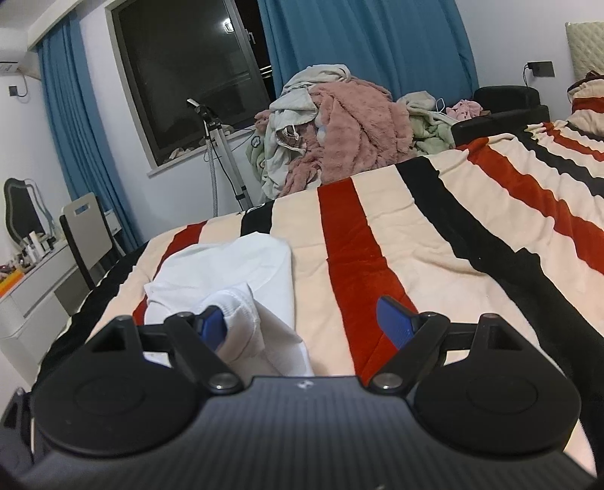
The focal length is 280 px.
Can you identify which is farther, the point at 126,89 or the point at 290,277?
the point at 126,89

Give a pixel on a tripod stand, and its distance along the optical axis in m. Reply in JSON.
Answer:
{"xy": [223, 151], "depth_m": 1.420}

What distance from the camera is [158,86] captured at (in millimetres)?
1575

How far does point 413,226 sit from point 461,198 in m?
0.14

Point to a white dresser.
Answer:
(34, 290)

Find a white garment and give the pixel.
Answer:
(234,279)

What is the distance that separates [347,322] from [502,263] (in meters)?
0.22

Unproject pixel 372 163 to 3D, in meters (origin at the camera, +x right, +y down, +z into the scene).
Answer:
(0.278, -0.295, 1.148)

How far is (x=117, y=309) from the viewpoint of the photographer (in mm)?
469

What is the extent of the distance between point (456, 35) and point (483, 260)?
196.7 cm

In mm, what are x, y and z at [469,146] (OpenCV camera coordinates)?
(426, -227, 623)

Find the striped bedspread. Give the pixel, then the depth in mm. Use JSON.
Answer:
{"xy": [434, 241], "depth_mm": 415}

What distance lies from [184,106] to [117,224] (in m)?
0.95

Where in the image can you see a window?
[189, 75]

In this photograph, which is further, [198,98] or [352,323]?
[198,98]

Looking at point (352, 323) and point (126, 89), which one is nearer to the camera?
point (352, 323)

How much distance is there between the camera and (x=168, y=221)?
185.9 centimetres

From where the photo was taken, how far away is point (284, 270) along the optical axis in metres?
0.42

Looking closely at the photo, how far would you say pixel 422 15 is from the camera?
4.427 ft

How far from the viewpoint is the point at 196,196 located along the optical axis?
181.3cm

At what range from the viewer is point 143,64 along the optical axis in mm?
1483

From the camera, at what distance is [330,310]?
33.8 centimetres

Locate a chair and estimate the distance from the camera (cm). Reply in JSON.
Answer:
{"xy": [87, 230], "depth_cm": 113.6}
